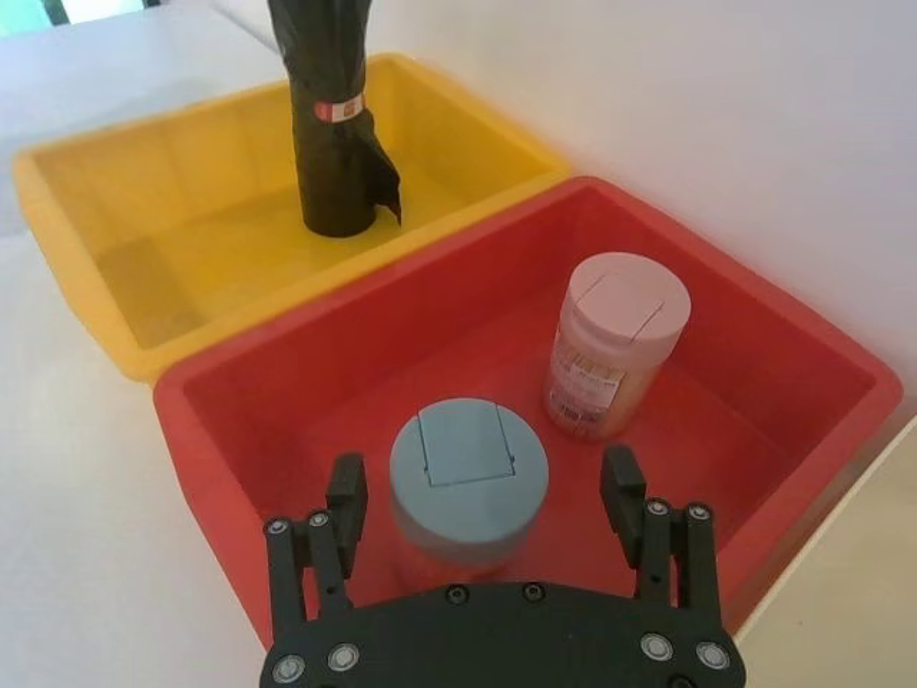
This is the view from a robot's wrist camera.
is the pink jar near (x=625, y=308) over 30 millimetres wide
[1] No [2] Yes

[2] Yes

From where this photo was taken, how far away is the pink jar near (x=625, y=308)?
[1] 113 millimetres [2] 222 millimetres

[2] 222 millimetres

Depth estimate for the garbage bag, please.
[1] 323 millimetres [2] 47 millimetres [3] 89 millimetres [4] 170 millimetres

[1] 323 millimetres

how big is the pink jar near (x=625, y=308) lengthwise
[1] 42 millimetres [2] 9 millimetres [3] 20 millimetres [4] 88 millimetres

[4] 88 millimetres

